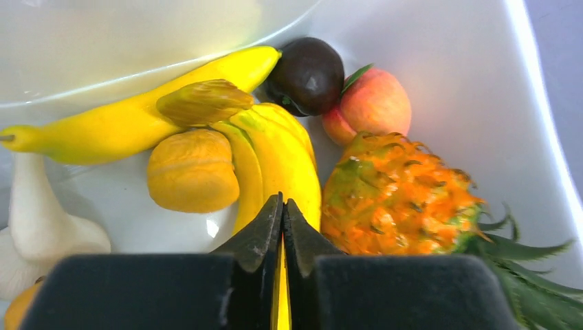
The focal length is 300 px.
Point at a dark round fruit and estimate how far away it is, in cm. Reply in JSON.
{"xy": [304, 82], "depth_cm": 22.1}
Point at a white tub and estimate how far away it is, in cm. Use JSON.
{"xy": [454, 46], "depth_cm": 20.6}
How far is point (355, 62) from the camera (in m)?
0.260
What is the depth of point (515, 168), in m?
0.201
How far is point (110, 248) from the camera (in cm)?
19.3
